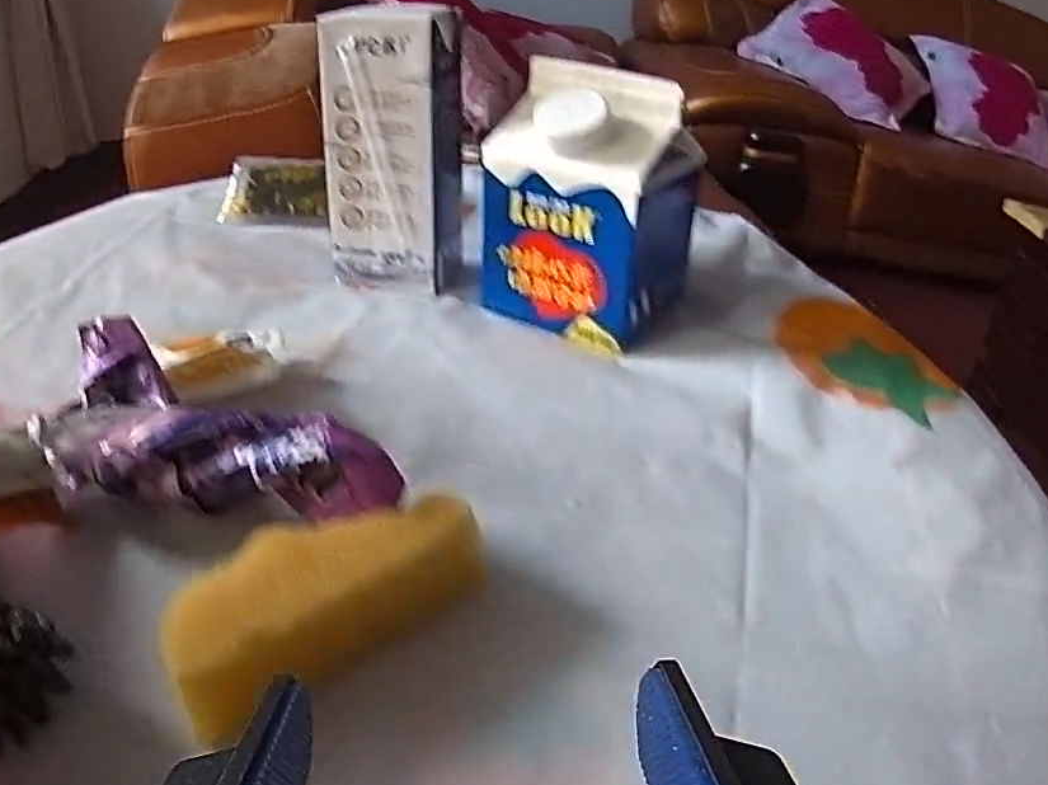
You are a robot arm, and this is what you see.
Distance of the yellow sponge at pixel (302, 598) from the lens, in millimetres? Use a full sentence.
Seen from the camera, the yellow sponge at pixel (302, 598) lies at a depth of 178 millimetres.
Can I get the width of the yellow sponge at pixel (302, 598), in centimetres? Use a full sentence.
The estimated width of the yellow sponge at pixel (302, 598) is 3.9 centimetres.
